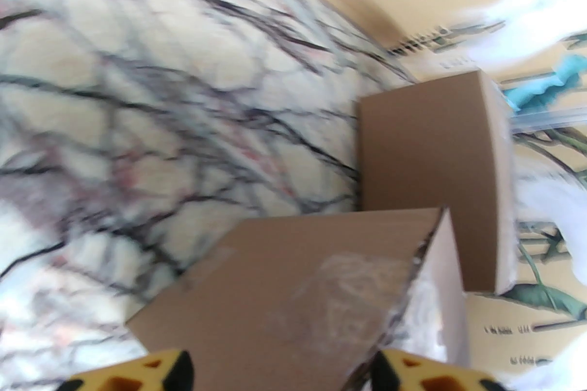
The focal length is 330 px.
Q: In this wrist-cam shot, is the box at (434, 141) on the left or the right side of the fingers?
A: right
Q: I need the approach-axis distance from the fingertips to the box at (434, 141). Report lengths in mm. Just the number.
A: 232
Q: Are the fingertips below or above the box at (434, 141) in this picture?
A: below
